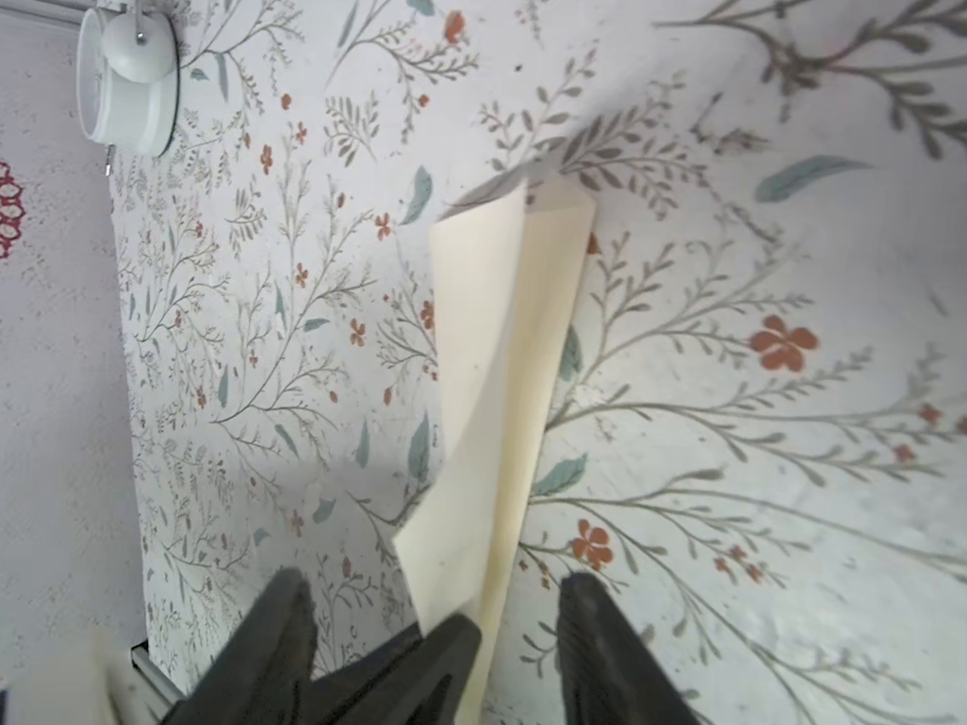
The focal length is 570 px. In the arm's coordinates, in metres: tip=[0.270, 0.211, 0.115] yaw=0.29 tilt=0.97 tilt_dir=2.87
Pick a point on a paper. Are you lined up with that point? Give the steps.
Paper: pixel (506, 252)
Going straight down, the gripper lands at: (716, 470)
Gap right in the image ≈ -0.064 m
Gap up in the image ≈ 0.059 m
Image right, in the arm's axes = (cos(yaw), sin(yaw)) = (cos(0.29), sin(0.29)) = (0.958, 0.286)
Image up, in the arm's axes = (-sin(yaw), cos(yaw)) = (-0.286, 0.958)
Move = gap right * image right + gap up * image up = -0.064 * (0.958, 0.286) + 0.059 * (-0.286, 0.958) = (-0.078, 0.038) m
Goal = tip + move = (0.270, 0.211) + (-0.078, 0.038) = (0.192, 0.249) m
Length of the move = sqrt((-0.078)^2 + 0.038^2) = 0.087 m
Lined up (within 0.02 m)? 0.087 >= 0.02, so no
